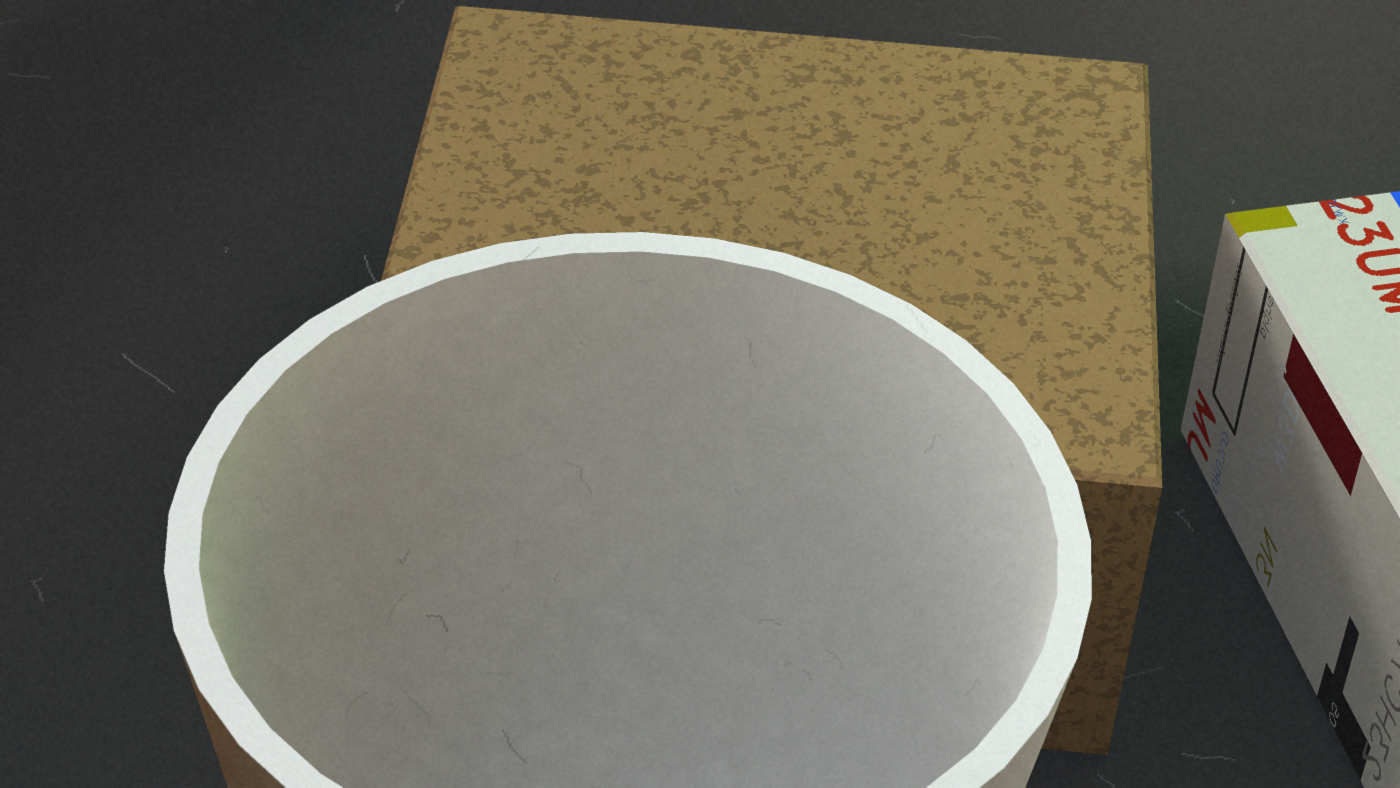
Prompt: Tell which is farther away: point (977, 463) or point (1115, 379).
Response: point (1115, 379)

Prompt: Tell which is farther away: point (477, 160) or point (398, 435).
Response: point (477, 160)

Prompt: Tell which is farther away: point (459, 88) or point (171, 160).
Response: point (171, 160)

Prompt: What depth does the camera see point (727, 478) at? (in centimeters) Leave out the unit.
Response: 29.9

Prompt: Give the 3D distance separating point (977, 463) and point (477, 160). (in centimeters) Leave out the unit.
Response: 11.2

Prompt: what is distance between point (459, 88) and point (1115, 379)
(in centimeters) Leave out the unit.
Response: 9.7

